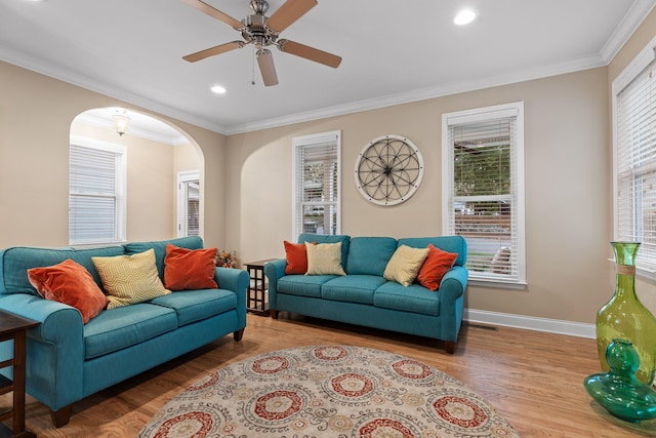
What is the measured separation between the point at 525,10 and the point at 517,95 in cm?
117

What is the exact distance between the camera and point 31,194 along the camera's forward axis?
314 cm

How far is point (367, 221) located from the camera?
166 inches

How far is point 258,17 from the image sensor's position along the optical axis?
7.21ft

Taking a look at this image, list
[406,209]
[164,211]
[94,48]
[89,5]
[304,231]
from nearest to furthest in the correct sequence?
[89,5], [94,48], [406,209], [304,231], [164,211]

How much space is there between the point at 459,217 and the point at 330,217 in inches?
68.4

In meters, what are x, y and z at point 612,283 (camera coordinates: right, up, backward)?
(2.71, -0.61, -3.01)

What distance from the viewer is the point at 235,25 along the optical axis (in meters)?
2.14

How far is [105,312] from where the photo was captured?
7.46 feet

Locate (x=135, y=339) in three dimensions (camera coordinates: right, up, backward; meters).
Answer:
(-1.29, -0.81, -2.13)

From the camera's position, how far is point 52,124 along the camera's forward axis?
3.28 metres

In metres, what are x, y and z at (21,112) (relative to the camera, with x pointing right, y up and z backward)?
(-2.96, 1.03, -3.05)

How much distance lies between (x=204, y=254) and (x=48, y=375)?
1443 mm

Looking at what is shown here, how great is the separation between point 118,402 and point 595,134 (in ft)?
15.1

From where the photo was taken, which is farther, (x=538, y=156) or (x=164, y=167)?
(x=164, y=167)

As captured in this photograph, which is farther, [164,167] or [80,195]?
[164,167]

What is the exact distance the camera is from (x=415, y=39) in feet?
9.11

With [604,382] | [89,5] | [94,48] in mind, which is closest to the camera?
[604,382]

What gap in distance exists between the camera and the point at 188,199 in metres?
6.22

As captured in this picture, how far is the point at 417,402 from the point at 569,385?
116 centimetres

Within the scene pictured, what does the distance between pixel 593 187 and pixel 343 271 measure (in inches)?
106

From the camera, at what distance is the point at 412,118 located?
3957 mm

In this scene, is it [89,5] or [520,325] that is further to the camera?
[520,325]
